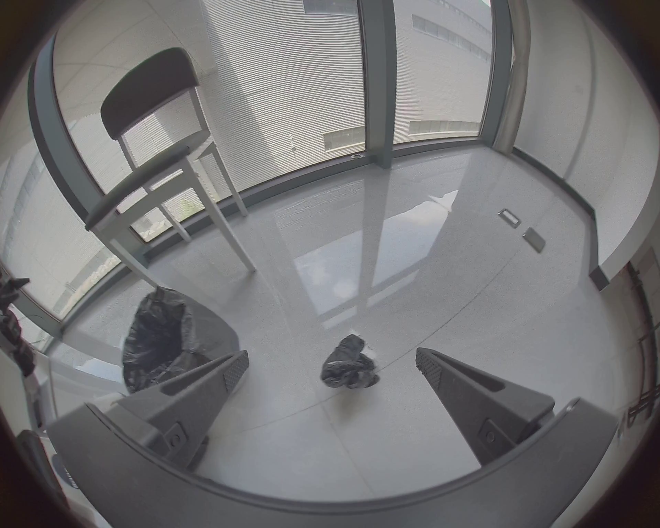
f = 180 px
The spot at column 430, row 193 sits 74.5 centimetres from the camera.
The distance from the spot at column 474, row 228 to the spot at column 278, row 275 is 76.5 centimetres.
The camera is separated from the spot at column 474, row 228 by 58.2 centimetres.
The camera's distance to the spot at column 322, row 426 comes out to 30.9 centimetres.
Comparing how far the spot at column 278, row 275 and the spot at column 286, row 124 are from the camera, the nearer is the spot at column 278, row 275.
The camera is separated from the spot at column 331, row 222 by 70.0 centimetres.
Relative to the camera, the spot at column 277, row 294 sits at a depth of 53.5 centimetres.
